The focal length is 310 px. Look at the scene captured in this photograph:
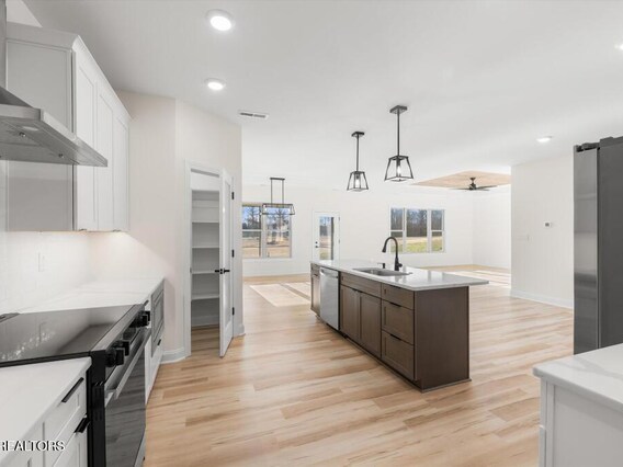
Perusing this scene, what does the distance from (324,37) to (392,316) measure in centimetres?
241

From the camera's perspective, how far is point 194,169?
3.55m

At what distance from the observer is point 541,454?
0.98 meters

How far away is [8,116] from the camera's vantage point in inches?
45.8

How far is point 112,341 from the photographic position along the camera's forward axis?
1.35 meters

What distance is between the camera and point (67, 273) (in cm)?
257

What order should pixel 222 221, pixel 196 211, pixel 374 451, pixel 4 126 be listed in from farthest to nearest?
1. pixel 196 211
2. pixel 222 221
3. pixel 374 451
4. pixel 4 126

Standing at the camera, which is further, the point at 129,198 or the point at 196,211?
the point at 196,211

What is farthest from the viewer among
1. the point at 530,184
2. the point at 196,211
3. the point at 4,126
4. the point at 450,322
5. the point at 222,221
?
the point at 530,184

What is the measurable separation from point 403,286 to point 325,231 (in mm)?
7557

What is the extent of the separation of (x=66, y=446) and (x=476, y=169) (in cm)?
766

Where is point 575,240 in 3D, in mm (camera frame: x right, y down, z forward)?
(1241, 33, 1452)

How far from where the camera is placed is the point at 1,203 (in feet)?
5.91

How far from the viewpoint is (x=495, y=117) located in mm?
3867

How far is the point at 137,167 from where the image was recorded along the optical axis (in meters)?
3.25

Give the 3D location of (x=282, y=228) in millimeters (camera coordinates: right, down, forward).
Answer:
(-897, -154, 9714)

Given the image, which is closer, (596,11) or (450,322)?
(596,11)

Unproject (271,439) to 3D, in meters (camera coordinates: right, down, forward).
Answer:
(-0.27, 1.38, 2.10)

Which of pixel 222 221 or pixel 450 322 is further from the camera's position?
pixel 222 221

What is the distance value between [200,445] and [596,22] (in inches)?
152

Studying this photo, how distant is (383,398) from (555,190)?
546 cm

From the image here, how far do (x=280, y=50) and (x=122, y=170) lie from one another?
182 cm

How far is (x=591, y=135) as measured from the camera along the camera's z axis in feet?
14.9
